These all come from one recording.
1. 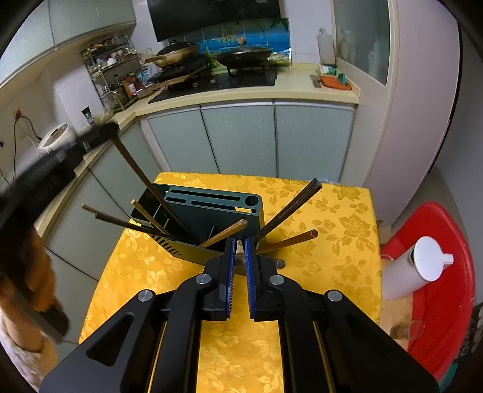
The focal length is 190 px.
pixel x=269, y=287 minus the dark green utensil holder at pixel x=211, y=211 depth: -0.184 m
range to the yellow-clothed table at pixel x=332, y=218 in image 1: 0.393 m
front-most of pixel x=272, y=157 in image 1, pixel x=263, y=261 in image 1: pixel x=263, y=261 in image 1
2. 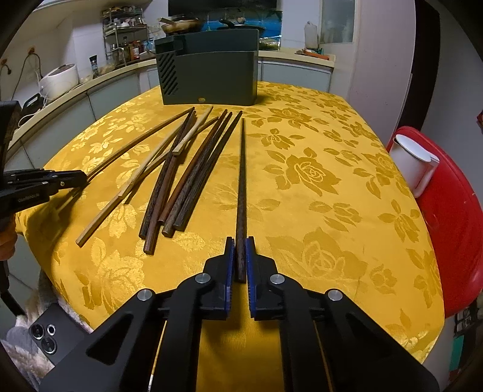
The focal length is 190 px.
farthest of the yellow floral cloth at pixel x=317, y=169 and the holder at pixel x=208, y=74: the holder
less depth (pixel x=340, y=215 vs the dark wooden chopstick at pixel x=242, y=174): pixel x=340, y=215
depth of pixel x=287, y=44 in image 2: 1.050 m
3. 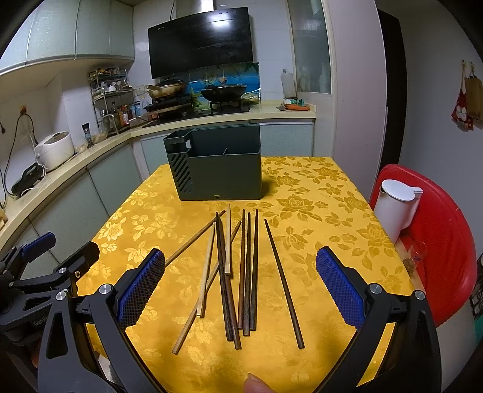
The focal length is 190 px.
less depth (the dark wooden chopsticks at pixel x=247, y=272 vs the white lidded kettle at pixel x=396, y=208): the dark wooden chopsticks
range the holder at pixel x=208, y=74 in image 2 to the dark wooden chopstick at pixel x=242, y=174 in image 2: 0.253 m
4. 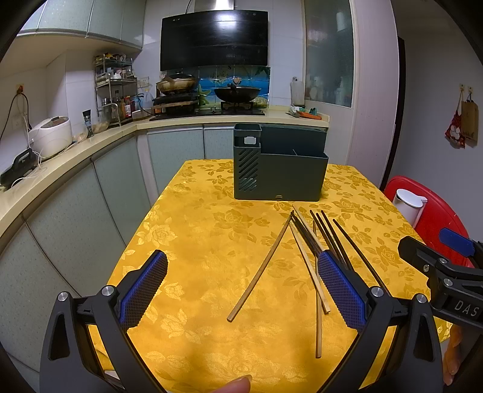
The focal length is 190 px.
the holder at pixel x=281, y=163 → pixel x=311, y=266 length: 0.216 m
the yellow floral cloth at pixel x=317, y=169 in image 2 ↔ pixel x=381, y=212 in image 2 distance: 0.087 m
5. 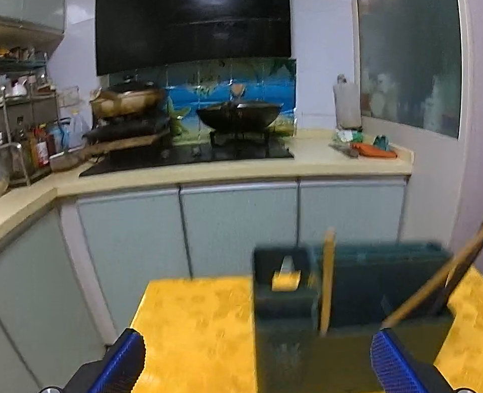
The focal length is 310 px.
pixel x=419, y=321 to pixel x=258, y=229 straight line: 0.751 m
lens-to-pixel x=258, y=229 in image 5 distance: 0.986 m
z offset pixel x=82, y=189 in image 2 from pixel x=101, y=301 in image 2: 0.082 m
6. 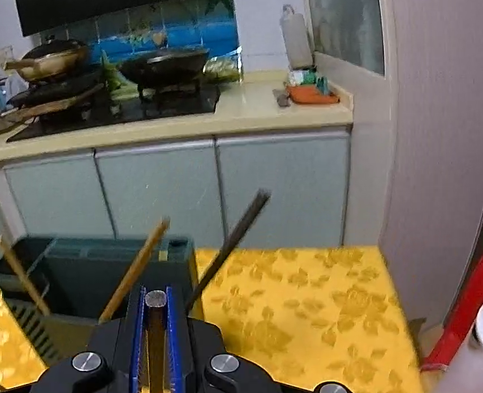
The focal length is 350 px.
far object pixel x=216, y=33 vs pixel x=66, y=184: pixel x=216, y=33
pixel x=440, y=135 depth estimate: 0.661 m
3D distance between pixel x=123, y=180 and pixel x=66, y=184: 0.201 m
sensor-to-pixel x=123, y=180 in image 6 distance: 1.008 m
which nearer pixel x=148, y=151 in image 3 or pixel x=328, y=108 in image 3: pixel x=328, y=108 in image 3
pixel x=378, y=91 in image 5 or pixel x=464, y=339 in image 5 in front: pixel x=464, y=339 in image 5
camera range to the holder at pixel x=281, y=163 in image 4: 0.381 m
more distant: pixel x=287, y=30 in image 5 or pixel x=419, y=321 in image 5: pixel x=287, y=30 in image 5
